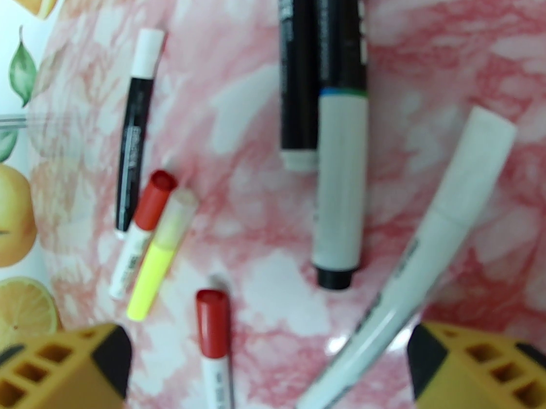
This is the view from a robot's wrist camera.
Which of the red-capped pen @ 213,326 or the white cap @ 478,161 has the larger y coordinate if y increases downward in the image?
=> the red-capped pen
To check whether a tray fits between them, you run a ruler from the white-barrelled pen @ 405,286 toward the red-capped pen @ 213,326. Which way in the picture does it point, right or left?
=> left
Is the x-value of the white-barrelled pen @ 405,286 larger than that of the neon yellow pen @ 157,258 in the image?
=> yes
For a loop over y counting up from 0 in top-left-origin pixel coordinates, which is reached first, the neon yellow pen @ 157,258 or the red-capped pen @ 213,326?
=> the neon yellow pen
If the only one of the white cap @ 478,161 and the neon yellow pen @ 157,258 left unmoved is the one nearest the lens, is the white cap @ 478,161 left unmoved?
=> yes
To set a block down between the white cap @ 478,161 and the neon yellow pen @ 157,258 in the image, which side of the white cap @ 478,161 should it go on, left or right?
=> left
